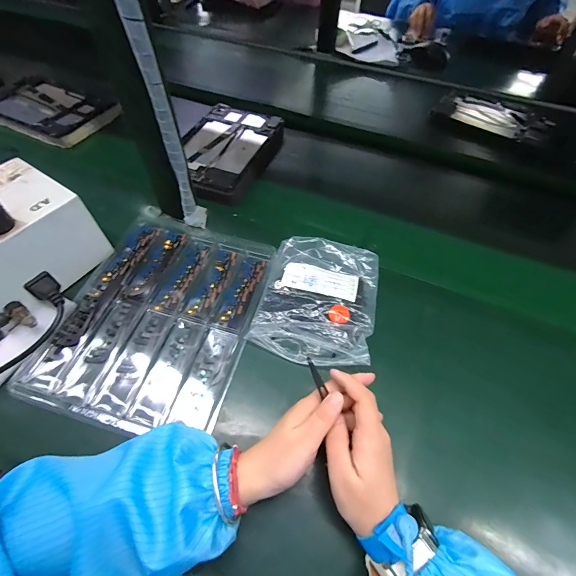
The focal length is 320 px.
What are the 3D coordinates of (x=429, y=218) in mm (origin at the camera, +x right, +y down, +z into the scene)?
(483, -236, 1073)

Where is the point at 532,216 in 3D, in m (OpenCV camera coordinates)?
(0.770, -0.224, 0.990)

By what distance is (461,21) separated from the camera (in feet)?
3.18

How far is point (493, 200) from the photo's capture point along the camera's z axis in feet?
3.30

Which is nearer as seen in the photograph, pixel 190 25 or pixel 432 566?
pixel 432 566

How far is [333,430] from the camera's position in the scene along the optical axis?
10.33 inches

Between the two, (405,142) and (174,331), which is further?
(405,142)

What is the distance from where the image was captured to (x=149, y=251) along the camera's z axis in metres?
0.45

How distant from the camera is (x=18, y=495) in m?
0.25

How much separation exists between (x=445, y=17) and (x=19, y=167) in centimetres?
137.0

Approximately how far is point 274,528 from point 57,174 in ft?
2.16

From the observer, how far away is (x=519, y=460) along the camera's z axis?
486 millimetres

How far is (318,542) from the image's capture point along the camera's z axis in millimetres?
287

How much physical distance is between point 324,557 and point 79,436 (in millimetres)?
320

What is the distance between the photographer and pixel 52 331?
0.36 meters

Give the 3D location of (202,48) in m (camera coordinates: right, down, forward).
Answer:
(-0.334, -0.938, 1.239)

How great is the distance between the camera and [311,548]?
0.28 m

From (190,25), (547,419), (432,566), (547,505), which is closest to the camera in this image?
(432,566)

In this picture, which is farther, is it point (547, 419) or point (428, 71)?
point (428, 71)

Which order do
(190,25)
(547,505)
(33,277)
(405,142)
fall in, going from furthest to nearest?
(190,25), (405,142), (547,505), (33,277)

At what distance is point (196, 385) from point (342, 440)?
0.564ft

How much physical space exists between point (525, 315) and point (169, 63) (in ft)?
4.50

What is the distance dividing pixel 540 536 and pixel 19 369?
2.246 ft
